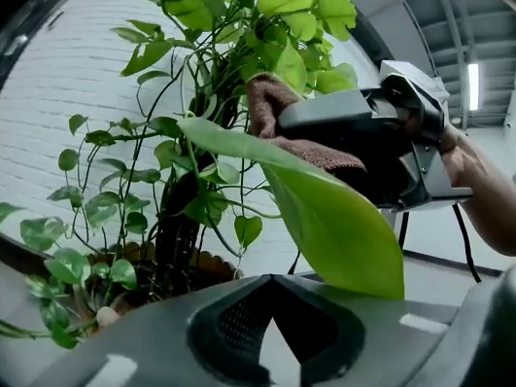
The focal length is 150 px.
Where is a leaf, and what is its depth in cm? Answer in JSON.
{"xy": [249, 228], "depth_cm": 35.6}
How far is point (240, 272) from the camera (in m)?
0.39
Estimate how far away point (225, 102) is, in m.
0.28
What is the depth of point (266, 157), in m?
0.09
